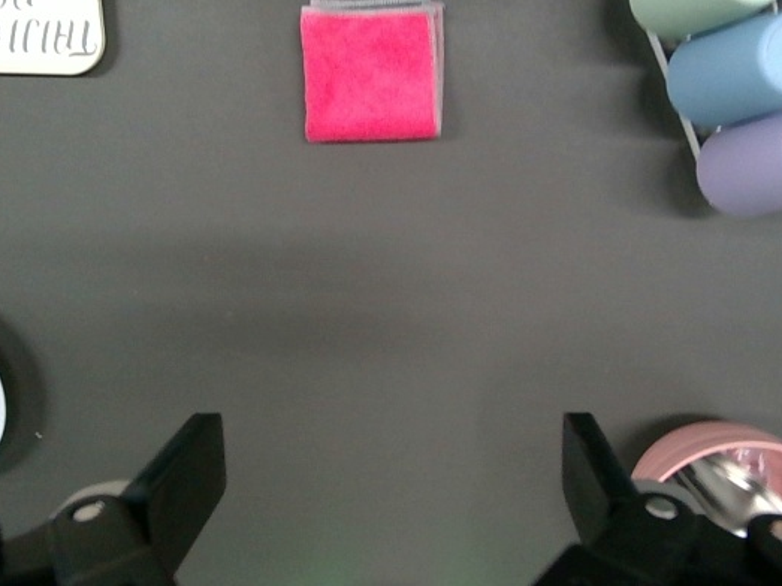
width of the pink cloth near (371, 51) in mm? Roughly is fine.
119 millimeters
How far into the scene is the pink cloth near (371, 51), counting from the camera in mm? Roughly is fine.
495 millimeters
